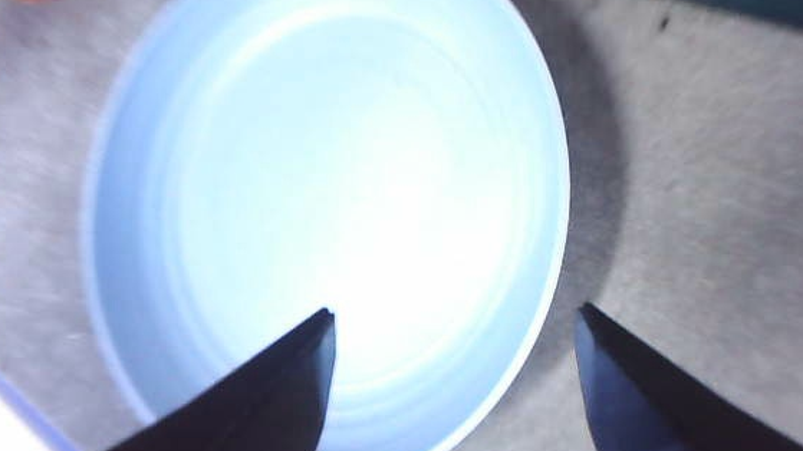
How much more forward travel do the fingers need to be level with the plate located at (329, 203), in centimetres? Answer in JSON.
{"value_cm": 12.5}

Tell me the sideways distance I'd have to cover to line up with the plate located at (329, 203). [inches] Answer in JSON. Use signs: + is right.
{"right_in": -1.9}

